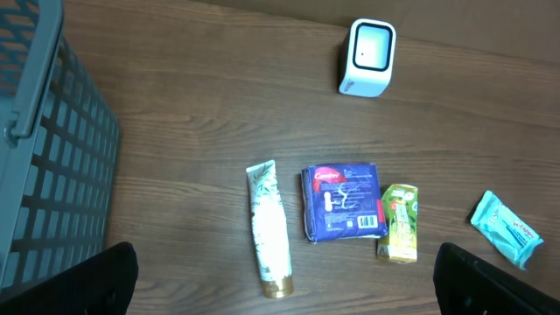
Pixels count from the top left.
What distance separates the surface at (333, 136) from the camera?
55.3cm
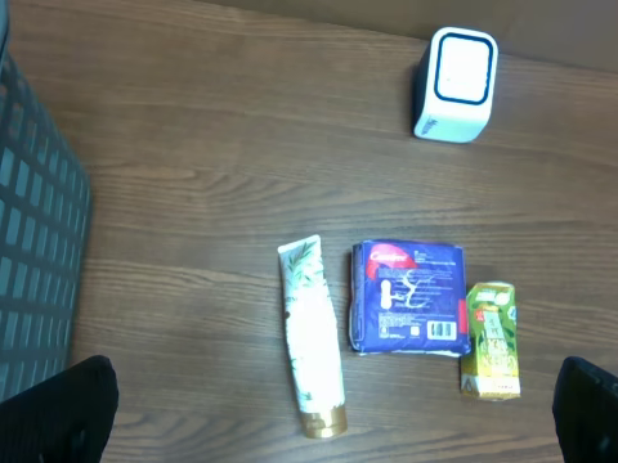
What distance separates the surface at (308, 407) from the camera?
43.5cm
